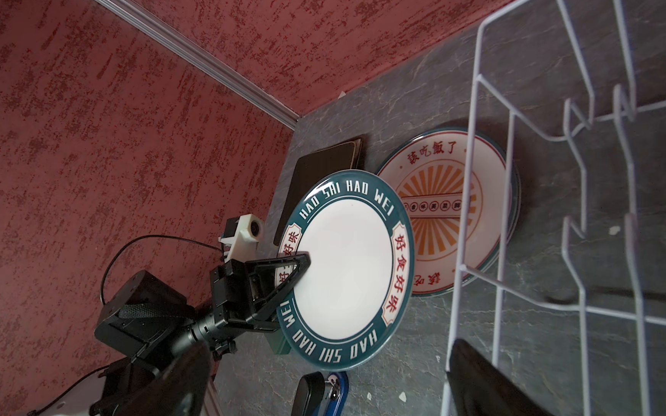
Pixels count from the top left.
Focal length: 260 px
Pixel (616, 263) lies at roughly 0.201 meters from the camera.
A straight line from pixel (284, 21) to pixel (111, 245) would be 0.575 meters long.
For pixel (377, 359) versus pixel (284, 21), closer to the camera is pixel (377, 359).
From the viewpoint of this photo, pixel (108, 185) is 0.551 meters away.
